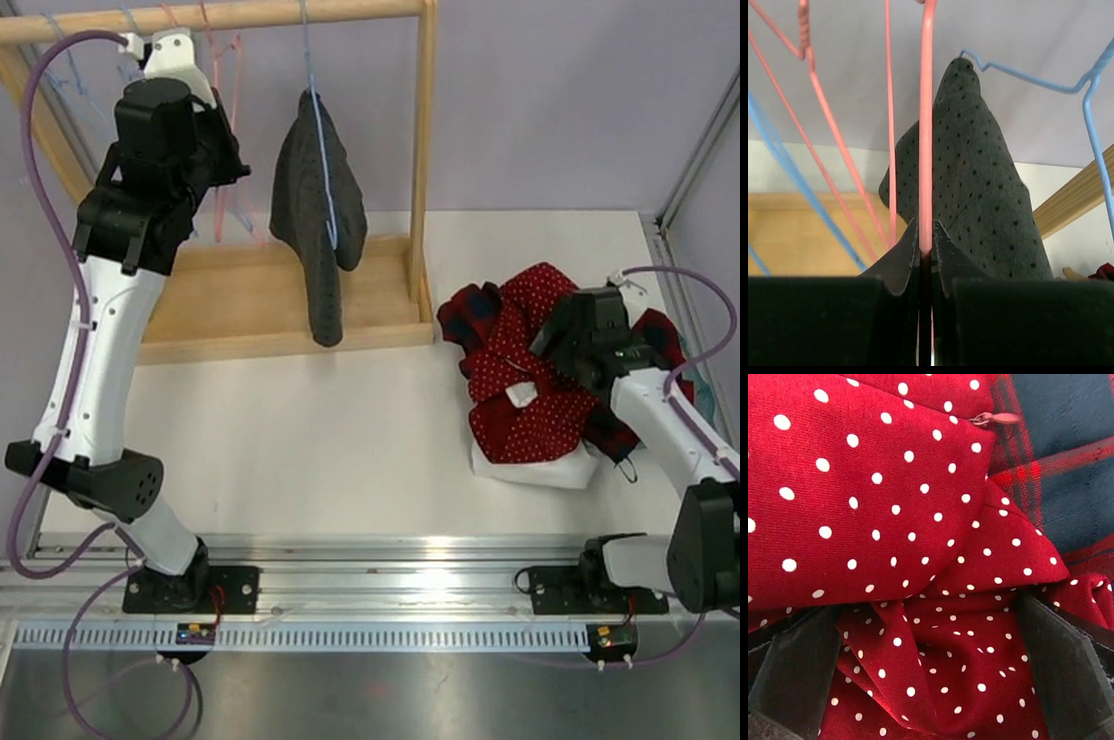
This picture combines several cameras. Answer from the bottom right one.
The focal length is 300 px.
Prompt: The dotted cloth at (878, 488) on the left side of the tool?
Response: Yes.

